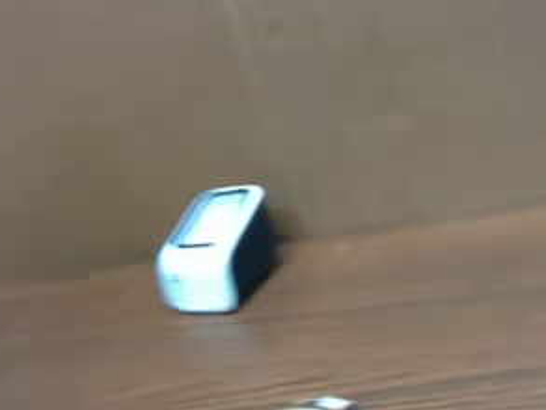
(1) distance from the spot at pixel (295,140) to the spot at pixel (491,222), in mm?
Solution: 225 mm.
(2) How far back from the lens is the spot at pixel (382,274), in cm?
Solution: 55.7 cm.
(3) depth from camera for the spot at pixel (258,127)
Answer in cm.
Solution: 67.9 cm.
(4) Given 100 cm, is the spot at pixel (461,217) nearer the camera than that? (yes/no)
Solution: Yes.
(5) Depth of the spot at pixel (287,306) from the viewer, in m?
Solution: 0.567 m.
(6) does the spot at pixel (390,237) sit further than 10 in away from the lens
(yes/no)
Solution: Yes.
